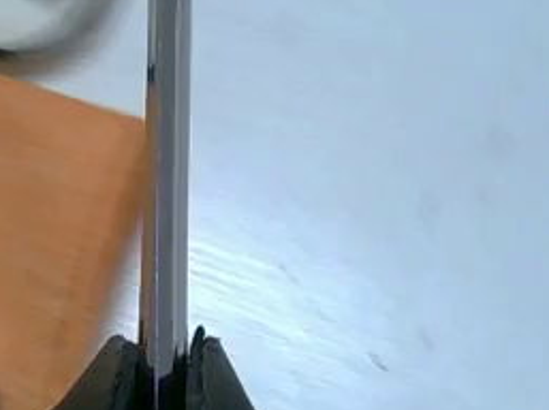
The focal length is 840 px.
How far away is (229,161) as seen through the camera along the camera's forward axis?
1.206 ft

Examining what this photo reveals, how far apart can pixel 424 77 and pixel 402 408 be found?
14.6 centimetres

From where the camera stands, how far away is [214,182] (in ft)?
1.195

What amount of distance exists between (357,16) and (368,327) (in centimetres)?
14.3

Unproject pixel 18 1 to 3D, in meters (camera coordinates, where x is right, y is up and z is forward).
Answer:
(-0.119, 0.095, 0.387)

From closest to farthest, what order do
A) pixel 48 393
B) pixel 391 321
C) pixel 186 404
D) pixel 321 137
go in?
pixel 186 404, pixel 48 393, pixel 391 321, pixel 321 137

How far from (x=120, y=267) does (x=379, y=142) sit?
0.125 metres

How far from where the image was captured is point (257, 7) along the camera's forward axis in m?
0.391

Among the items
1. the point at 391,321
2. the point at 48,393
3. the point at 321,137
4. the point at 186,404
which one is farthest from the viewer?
the point at 321,137

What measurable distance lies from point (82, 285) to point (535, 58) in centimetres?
22.1

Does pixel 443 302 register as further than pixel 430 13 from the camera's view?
No

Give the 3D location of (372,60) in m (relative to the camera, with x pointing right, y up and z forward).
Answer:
(0.043, 0.064, 0.384)

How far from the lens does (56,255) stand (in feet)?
1.090

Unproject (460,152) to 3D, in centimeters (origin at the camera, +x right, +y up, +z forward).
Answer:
(7.9, 2.2, 37.1)

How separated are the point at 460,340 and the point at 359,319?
0.041 metres

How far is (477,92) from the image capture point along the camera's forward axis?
380mm

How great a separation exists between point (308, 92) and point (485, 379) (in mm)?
144

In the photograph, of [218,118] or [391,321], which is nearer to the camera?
[391,321]

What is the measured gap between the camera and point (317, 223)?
14.16 inches

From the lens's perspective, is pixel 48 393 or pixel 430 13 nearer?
pixel 48 393

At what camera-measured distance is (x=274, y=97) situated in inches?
14.86

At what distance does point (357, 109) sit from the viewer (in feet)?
1.234

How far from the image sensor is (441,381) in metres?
0.340
